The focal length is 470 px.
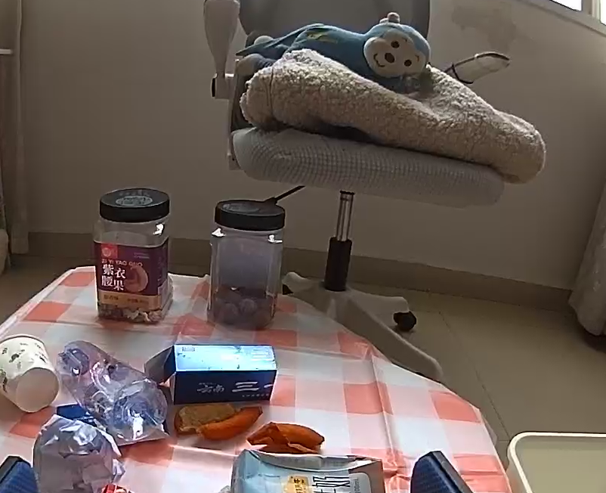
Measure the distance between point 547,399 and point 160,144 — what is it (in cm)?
134.0

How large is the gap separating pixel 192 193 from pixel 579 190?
138.4 centimetres

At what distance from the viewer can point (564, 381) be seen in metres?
1.134

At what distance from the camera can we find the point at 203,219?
150.6 cm

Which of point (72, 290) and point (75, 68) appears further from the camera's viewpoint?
point (75, 68)

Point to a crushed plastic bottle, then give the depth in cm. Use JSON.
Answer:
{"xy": [114, 390], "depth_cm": 35.6}

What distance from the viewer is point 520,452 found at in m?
0.466

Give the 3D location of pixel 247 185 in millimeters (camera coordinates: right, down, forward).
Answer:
(-173, -196, 1480)

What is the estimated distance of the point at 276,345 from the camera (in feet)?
1.938

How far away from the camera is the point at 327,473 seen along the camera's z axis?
33.6cm

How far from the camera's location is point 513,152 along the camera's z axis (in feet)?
2.535

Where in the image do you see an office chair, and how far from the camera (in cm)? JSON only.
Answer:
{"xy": [354, 163], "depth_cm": 69.4}

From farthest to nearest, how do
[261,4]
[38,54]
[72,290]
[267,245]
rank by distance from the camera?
1. [38,54]
2. [261,4]
3. [72,290]
4. [267,245]

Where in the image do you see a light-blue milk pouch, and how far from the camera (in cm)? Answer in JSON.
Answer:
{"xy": [310, 488], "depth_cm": 32.0}

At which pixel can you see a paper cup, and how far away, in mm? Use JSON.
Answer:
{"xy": [17, 371], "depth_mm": 386}

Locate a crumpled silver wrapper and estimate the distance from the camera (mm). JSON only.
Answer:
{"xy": [74, 463], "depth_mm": 278}

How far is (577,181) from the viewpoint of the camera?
4.916 feet

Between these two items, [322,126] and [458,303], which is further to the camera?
[458,303]

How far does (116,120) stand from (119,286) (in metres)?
0.979

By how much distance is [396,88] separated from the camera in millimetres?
798

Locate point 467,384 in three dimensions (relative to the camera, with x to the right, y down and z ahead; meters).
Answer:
(0.410, 0.316, 1.053)

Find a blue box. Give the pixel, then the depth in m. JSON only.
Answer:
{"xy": [224, 373], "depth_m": 0.441}

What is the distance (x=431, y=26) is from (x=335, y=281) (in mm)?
925
